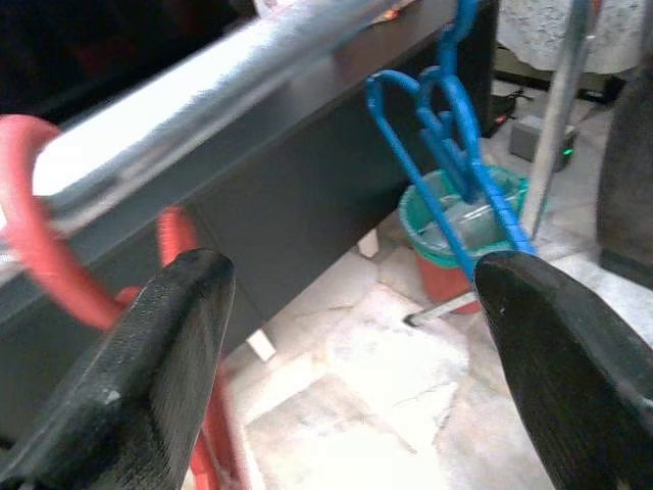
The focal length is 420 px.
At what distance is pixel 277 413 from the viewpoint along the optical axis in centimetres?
83.2

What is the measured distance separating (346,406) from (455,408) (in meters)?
0.207

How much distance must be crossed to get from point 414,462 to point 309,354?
302 millimetres

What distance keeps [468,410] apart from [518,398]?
770mm

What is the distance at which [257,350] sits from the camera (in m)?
0.932

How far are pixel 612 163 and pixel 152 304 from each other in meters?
1.041

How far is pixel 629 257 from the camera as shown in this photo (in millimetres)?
982

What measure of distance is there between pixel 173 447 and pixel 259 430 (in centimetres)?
82.8

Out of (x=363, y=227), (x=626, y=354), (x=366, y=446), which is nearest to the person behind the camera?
(x=626, y=354)

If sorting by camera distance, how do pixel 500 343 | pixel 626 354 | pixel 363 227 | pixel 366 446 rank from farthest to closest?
pixel 363 227 > pixel 366 446 > pixel 500 343 > pixel 626 354

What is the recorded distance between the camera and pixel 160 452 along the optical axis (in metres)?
0.061

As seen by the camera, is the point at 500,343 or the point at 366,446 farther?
the point at 366,446

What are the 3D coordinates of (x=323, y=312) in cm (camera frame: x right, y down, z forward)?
(-1.5, 16.3, 97.8)

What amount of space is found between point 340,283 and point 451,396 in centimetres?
37.3

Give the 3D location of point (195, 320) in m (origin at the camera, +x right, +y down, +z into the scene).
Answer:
(-0.023, 0.013, 0.070)

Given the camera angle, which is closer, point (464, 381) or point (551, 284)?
point (551, 284)

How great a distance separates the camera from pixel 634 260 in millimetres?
970

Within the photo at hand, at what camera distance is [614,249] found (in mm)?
1008

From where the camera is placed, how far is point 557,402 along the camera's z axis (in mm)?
69

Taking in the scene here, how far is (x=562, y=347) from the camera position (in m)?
0.067

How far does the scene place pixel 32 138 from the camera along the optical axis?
0.093m

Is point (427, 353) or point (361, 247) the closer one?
point (427, 353)

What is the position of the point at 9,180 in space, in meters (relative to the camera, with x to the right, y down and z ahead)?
(-0.068, -0.013, 0.088)
